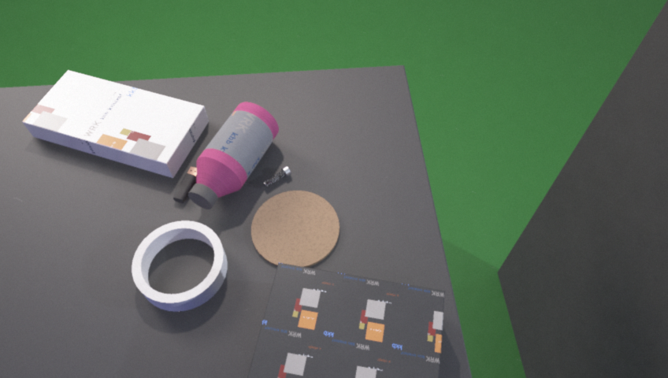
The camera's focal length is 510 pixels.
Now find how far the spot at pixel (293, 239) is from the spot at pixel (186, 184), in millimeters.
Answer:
146
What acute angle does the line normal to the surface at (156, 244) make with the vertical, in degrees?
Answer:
89
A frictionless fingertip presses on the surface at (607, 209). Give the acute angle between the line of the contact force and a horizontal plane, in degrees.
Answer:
0
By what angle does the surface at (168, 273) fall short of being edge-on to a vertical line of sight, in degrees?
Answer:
90
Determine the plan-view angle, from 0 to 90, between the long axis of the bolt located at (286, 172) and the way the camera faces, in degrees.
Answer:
52
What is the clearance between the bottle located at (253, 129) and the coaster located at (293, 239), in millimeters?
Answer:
31
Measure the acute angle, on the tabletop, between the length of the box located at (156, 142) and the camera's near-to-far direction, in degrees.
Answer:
71
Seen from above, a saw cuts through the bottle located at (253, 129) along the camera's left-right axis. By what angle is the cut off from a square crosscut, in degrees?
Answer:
25
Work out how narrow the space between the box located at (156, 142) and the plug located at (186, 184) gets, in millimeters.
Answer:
15
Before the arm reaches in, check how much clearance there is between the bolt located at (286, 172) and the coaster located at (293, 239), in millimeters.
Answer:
15
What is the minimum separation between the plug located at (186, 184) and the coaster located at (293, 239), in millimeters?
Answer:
85
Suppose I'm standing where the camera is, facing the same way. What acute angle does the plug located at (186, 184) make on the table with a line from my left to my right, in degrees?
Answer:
74
